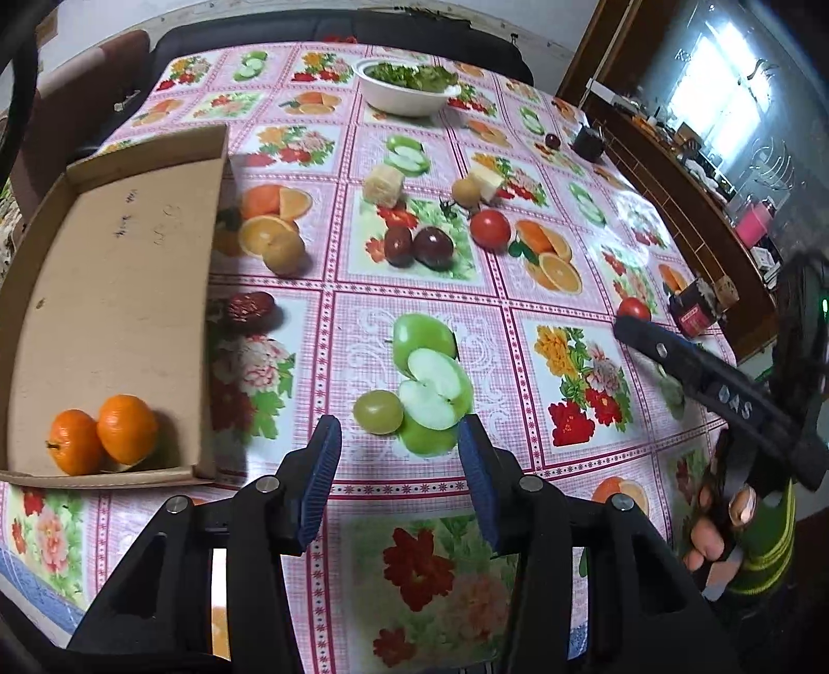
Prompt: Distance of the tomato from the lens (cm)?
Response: 23.1

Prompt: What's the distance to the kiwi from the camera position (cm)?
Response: 18.2

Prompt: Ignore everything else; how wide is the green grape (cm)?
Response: 2.5

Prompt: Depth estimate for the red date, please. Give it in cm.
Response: 16.2

